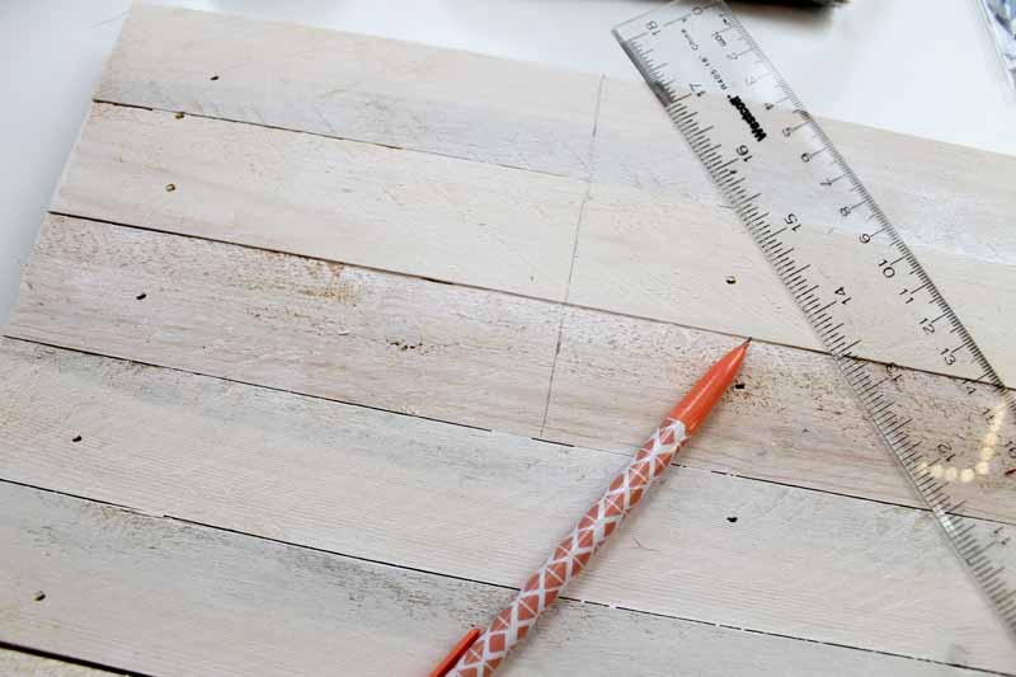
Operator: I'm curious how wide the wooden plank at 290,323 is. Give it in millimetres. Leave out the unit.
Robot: 34
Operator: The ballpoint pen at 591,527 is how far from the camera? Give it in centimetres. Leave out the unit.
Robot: 29.6
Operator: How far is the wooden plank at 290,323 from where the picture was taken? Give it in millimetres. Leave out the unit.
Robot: 317
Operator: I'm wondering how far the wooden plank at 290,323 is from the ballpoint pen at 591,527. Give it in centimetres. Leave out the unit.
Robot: 9.5
